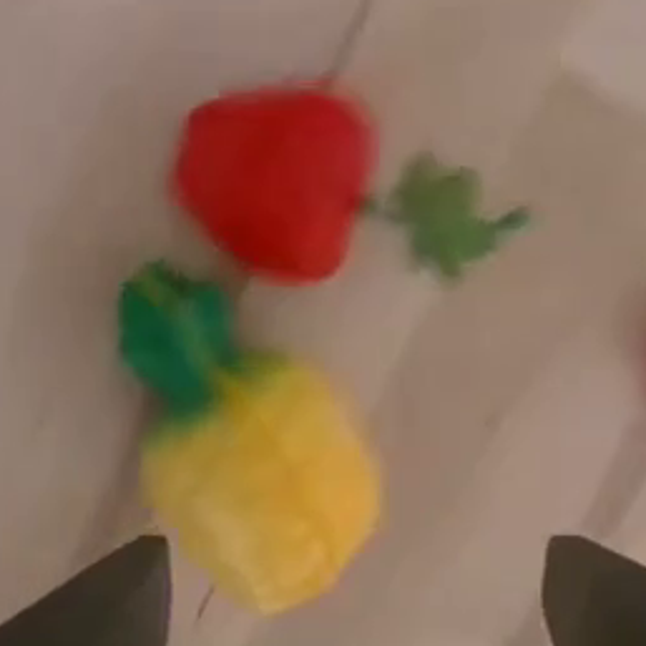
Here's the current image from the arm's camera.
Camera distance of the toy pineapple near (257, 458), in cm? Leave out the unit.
16.7
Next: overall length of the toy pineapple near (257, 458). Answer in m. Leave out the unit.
0.076
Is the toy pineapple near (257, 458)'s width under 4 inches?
Yes.
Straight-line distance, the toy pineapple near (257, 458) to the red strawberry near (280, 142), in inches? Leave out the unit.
2.5
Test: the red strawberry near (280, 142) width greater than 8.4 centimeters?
No.
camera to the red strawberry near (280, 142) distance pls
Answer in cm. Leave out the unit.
16.0
